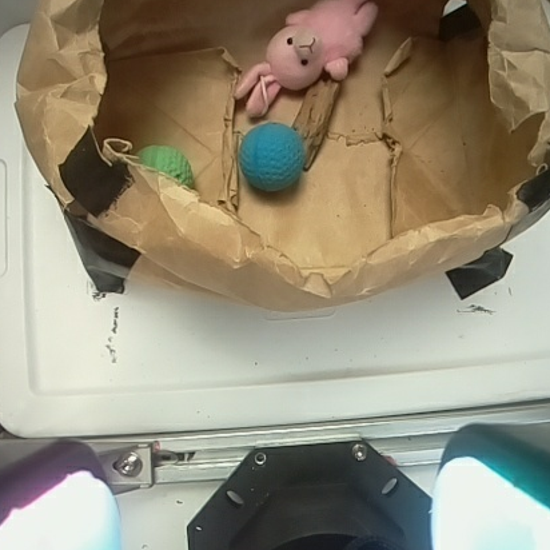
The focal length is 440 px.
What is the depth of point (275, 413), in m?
0.268
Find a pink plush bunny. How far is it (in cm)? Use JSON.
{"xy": [306, 48], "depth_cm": 25.2}
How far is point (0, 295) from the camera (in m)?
0.270
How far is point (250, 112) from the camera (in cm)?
27.7
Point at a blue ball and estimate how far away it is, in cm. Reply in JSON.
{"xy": [272, 156], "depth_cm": 25.0}
